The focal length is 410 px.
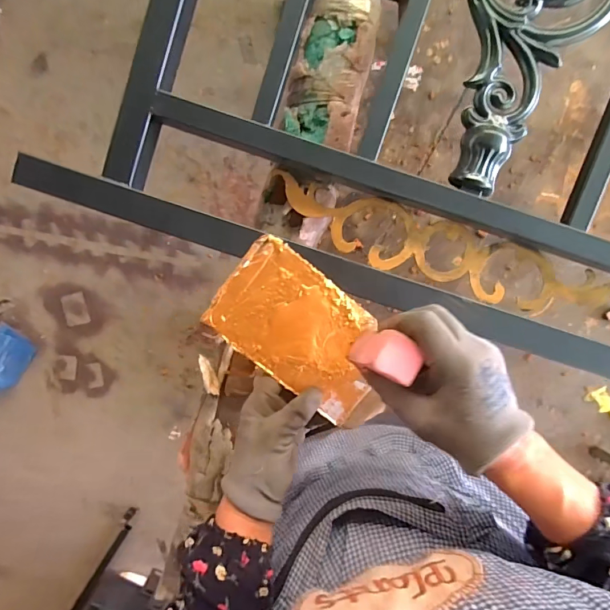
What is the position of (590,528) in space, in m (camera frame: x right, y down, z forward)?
(0.196, 0.154, 0.284)

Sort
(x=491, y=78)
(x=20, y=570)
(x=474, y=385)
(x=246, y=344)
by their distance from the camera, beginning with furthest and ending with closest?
(x=20, y=570) > (x=491, y=78) > (x=246, y=344) > (x=474, y=385)

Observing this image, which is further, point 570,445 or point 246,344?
point 570,445

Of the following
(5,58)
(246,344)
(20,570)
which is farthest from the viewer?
(20,570)

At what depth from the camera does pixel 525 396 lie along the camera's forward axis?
1.383 metres

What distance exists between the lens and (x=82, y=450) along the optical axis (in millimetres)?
1448

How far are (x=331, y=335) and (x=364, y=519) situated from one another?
0.175 meters

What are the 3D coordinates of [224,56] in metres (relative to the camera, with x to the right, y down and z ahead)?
(-0.252, -0.777, 1.297)

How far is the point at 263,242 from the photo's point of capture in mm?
397

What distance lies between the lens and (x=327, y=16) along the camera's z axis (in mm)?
532

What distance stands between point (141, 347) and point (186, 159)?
24.52 inches

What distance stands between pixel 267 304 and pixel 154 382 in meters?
1.129

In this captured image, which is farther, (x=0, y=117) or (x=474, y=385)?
(x=0, y=117)

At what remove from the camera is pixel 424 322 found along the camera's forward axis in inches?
11.86

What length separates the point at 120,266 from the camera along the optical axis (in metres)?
1.305

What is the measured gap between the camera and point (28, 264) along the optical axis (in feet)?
4.437

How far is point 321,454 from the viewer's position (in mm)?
587

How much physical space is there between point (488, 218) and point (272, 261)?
300mm

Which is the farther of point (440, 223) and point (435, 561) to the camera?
point (440, 223)

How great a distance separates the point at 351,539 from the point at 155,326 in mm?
1123

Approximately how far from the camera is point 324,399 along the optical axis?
40.8cm

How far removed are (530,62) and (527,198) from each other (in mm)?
885

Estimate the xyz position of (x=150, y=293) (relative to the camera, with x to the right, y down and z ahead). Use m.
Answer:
(-0.503, -0.037, 1.323)
